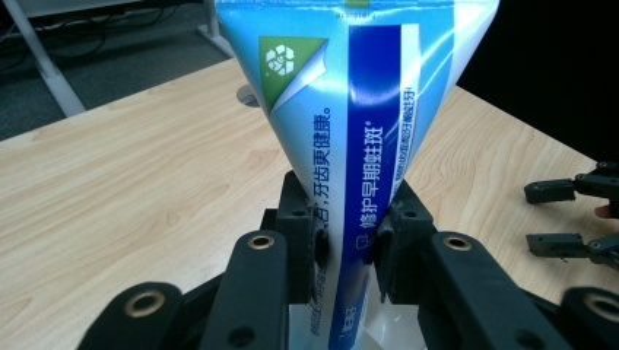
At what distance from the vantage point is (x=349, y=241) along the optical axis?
8.5cm

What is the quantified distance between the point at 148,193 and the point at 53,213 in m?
0.07

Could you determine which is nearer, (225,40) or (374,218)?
(374,218)

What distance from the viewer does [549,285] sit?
27.4cm

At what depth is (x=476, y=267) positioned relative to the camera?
2.47 inches

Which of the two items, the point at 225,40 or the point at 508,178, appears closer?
the point at 508,178

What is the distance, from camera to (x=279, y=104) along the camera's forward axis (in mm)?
73

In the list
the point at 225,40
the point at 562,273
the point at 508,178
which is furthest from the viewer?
the point at 225,40

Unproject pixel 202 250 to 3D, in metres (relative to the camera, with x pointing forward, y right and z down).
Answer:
(0.258, -0.088, 0.061)

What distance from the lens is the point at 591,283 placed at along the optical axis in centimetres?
27.9

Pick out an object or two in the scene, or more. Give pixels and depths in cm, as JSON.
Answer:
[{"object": "toothpaste tube", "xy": [351, 110], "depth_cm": 7.0}]

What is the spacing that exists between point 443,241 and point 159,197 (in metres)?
0.27

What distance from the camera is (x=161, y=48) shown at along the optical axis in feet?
5.06

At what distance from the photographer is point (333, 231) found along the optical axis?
0.09 meters

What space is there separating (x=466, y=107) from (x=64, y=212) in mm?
466

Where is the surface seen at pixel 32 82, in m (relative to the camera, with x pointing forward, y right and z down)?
(1.277, -1.124, -0.378)

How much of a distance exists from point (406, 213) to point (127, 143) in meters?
0.32

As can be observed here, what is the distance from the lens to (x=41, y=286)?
225 mm
